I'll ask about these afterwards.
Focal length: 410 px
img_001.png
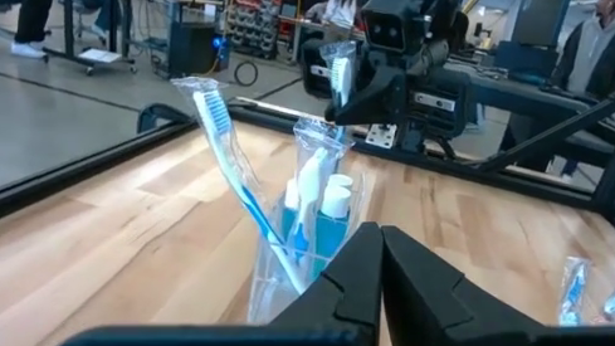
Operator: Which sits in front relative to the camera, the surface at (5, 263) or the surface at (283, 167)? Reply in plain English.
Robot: Comparing how far the surface at (5, 263) and the surface at (283, 167) are from the camera, the nearer is the surface at (5, 263).
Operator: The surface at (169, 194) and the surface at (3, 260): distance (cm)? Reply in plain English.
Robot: distance from the surface at (169, 194) to the surface at (3, 260) is roughly 13.1cm
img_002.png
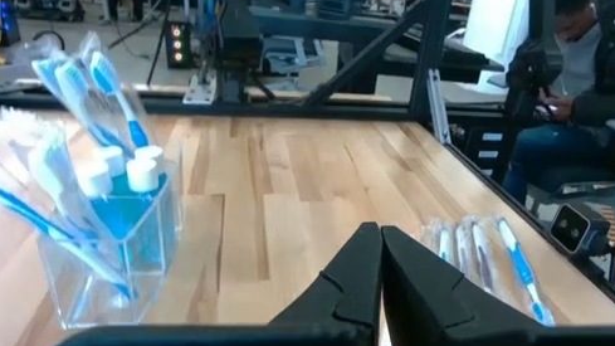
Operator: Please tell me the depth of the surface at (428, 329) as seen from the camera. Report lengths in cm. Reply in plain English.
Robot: Relative to the camera, the surface at (428, 329) sits at a depth of 6.5cm.
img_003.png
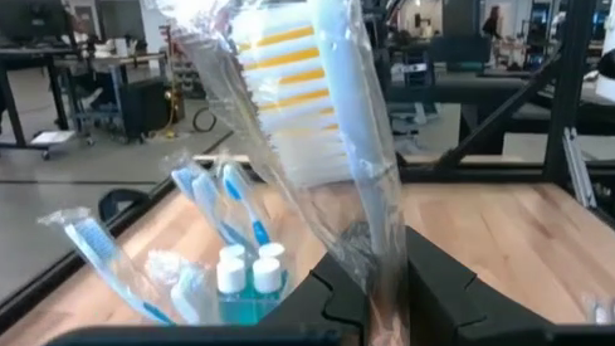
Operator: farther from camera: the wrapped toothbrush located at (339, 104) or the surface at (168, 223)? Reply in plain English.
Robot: Checking the wrapped toothbrush located at (339, 104) against the surface at (168, 223), the farther from the camera turns out to be the surface at (168, 223).
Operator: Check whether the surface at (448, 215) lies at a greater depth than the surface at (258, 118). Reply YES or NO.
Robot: YES
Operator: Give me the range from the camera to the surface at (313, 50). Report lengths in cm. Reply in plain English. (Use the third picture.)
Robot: From the lens, the surface at (313, 50) is about 7.3cm away.
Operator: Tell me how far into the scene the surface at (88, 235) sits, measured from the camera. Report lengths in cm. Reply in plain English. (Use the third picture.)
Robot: The depth at the surface at (88, 235) is 26.3cm.
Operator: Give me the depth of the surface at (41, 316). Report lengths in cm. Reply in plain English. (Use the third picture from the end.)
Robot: The distance between the camera and the surface at (41, 316) comes out to 25.5cm.
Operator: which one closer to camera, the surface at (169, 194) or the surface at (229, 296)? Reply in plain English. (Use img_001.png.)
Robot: Of the surface at (169, 194) and the surface at (229, 296), nearest the camera position is the surface at (229, 296).
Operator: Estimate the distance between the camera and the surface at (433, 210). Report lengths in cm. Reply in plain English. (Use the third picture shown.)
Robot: The depth at the surface at (433, 210) is 63.9cm.
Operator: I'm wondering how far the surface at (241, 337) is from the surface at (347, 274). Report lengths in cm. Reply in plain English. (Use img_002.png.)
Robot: The distance of the surface at (347, 274) from the surface at (241, 337) is about 4.3cm.
